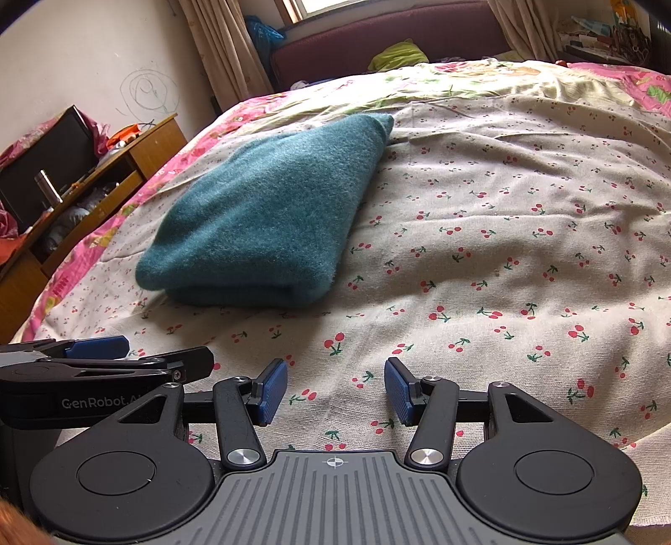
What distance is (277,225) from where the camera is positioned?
0.752 ft

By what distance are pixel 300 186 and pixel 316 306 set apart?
0.097 meters

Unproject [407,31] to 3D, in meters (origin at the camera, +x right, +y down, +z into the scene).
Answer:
(0.439, -1.614, 1.422)

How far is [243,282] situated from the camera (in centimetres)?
23.1

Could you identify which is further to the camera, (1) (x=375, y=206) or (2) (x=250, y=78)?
(2) (x=250, y=78)

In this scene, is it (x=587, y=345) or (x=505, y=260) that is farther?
(x=505, y=260)

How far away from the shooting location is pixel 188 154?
0.888 m

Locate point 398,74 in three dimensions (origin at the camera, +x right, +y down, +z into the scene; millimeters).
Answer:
(202, -700, 831)

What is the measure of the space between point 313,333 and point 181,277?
0.135m

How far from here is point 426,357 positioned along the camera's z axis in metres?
0.169

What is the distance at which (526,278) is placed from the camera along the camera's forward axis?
19.6 centimetres

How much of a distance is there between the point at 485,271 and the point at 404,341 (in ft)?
0.277

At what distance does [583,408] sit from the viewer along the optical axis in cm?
10.7

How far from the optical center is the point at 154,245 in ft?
0.969

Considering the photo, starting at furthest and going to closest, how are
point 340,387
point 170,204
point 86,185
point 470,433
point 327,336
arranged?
1. point 86,185
2. point 170,204
3. point 327,336
4. point 340,387
5. point 470,433

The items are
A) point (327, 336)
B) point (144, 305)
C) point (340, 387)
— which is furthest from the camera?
point (144, 305)

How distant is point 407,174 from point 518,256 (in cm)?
17.7

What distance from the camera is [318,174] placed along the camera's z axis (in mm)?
251

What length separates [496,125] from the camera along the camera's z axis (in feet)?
1.219

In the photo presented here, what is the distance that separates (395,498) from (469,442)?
3.42 inches

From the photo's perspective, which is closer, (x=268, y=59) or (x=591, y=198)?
(x=591, y=198)

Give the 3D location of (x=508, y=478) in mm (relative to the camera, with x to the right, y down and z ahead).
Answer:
(33, 37, 46)

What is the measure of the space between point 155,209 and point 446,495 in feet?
2.205
